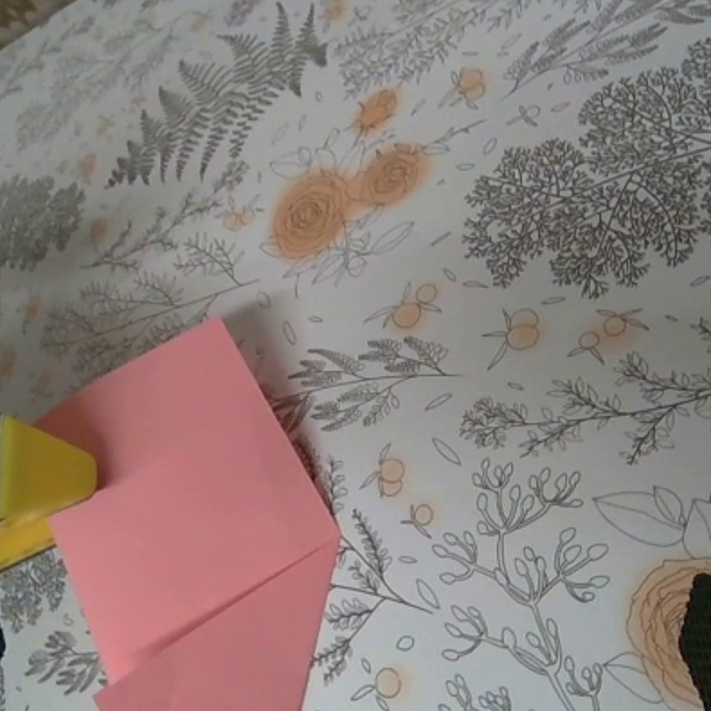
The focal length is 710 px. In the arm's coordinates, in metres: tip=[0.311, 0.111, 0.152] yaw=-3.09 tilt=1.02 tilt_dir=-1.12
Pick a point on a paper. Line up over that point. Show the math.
Paper: pixel (204, 524)
Where the gripper would land: (603, 646)
Offset right in the image ~ -0.128 m
Offset up in the image ~ 0.047 m
Image right, in the arm's axes = (cos(yaw), sin(yaw)) = (cos(-3.09), sin(-3.09)) = (-0.999, -0.052)
Image up, in the arm's axes = (-sin(yaw), cos(yaw)) = (0.052, -0.999)
Move = offset right * image right + offset up * image up = -0.128 * (-0.999, -0.052) + 0.047 * (0.052, -0.999) = (0.130, -0.040) m
Target = tip + move = (0.311, 0.111) + (0.130, -0.040) = (0.441, 0.071) m
Distance to move = sqrt(0.130**2 + (-0.040)**2) = 0.136 m
Lined up already (within 0.02 m)? 0.136 >= 0.02, so no
